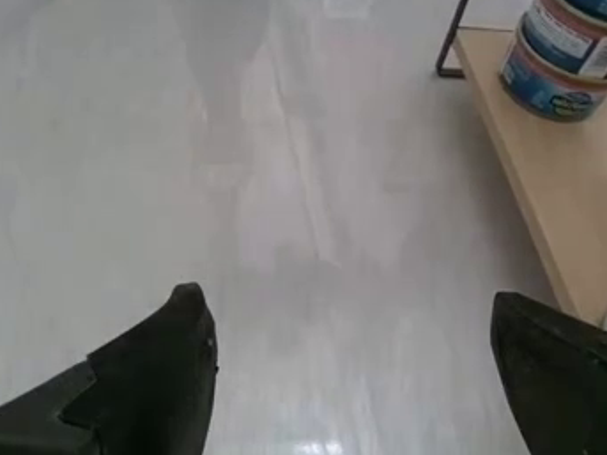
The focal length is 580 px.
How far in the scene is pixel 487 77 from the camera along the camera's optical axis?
0.44 metres

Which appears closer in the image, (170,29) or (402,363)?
(402,363)

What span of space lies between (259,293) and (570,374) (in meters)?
0.29

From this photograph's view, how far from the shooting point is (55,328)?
1.072ft

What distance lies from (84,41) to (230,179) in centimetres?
18.5

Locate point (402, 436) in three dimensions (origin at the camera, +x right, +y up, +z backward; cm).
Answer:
(5.6, -11.7, -32.2)

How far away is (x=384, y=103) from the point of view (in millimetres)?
479

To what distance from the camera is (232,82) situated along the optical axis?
46.5 centimetres

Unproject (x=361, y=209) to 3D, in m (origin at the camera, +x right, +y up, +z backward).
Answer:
(0.042, 0.013, -0.410)

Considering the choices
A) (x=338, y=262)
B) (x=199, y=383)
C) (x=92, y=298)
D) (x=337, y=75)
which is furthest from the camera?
(x=337, y=75)

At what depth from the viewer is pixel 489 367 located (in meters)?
0.35

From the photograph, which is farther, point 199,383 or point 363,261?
point 363,261

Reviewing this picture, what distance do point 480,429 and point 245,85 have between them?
306 millimetres

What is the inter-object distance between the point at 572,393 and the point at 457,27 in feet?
1.46

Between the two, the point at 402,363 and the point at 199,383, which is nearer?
the point at 199,383

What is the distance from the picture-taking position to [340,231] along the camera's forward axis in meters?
0.40

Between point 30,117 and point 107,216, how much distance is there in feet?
0.35

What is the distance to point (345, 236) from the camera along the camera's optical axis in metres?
0.39

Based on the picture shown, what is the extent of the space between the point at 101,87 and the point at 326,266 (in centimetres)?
22.5

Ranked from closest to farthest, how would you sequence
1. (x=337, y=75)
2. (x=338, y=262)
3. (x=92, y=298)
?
(x=92, y=298) < (x=338, y=262) < (x=337, y=75)

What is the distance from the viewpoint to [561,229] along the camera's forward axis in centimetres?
36.4

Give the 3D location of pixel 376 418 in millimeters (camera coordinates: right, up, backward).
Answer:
(41, -108, -325)

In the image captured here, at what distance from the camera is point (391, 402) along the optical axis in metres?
0.33
